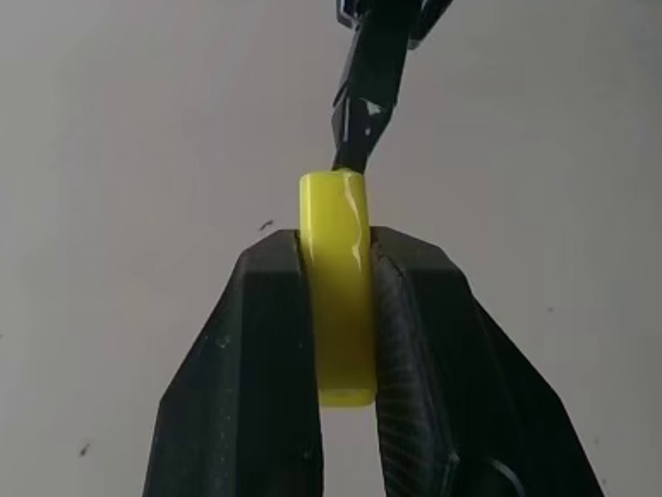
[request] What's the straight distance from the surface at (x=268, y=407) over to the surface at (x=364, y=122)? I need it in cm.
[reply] Somewhere around 5.9 centimeters.
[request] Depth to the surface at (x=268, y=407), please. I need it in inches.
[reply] It's roughly 2.5 inches from the lens.
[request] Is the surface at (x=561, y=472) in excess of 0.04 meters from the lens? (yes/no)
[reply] Yes.
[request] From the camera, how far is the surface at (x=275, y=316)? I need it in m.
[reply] It's 0.072 meters away.
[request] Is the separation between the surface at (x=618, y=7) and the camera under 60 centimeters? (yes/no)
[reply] Yes.
